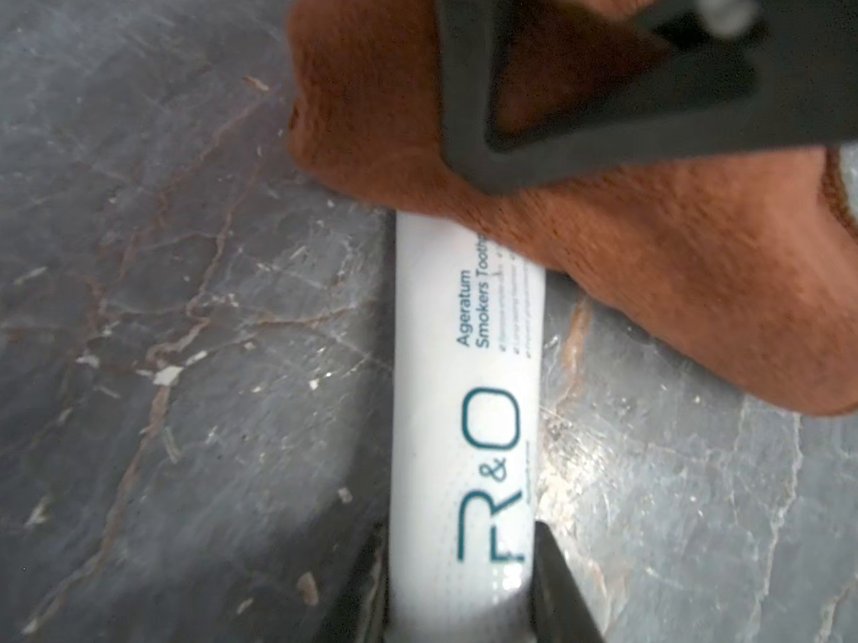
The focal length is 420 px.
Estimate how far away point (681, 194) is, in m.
0.086
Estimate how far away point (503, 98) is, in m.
0.080
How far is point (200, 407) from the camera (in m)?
0.096
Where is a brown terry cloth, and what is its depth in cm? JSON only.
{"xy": [726, 249], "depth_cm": 9.0}
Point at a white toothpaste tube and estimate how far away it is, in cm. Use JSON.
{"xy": [471, 288], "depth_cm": 9.2}
